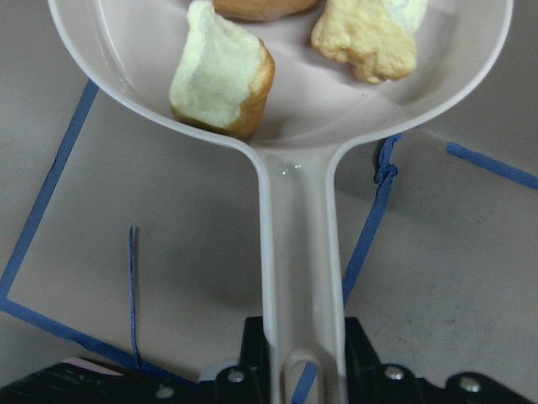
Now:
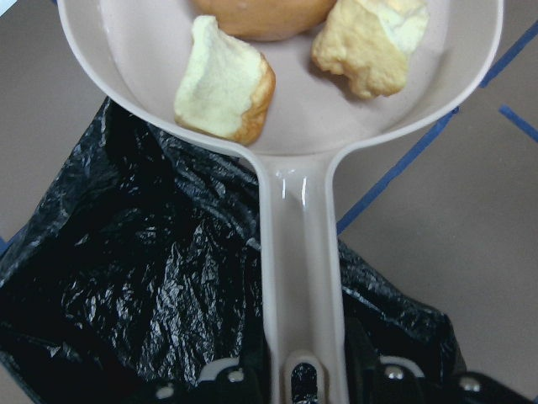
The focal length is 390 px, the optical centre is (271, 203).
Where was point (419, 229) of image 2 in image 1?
[405, 349]
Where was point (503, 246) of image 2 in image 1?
[511, 329]
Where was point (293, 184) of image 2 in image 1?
moved
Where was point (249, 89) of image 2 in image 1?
moved
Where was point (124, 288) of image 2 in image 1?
out of view
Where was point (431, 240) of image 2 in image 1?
[424, 357]
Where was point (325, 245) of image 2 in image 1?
moved
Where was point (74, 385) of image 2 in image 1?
out of view
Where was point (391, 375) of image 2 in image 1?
on the gripper
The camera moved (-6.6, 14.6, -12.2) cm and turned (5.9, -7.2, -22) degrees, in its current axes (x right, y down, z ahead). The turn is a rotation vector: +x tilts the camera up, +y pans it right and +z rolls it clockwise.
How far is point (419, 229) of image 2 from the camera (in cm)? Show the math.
Match in image 1: (405, 349)
Lens distortion: small
With the camera's turn undone = (405, 349) rotated by (-5.9, 7.2, 22) degrees = (390, 458)
Shift in y = 458 − 229 = 229 px
Pixels from centre = 458 − 203 = 255 px
Depth = (focal length × move down − pixels from centre × move ahead) / shift = (390 × 14.6 − 255 × (-12.2)) / 229 = (5694 − (-3111)) / 229 = 8805 / 229 = 38.4 cm
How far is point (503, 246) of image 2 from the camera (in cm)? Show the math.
Match in image 1: (511, 329)
Lens distortion: small
With the camera's turn undone = (511, 329) rotated by (-5.9, 7.2, 22) degrees = (514, 491)
Shift in y = 491 − 246 = 245 px
Pixels from centre = 491 − 203 = 288 px
Depth = (focal length × move down − pixels from centre × move ahead) / shift = (390 × 14.6 − 288 × (-12.2)) / 245 = (5694 − (-3513.6)) / 245 = 9207.6 / 245 = 37.6 cm
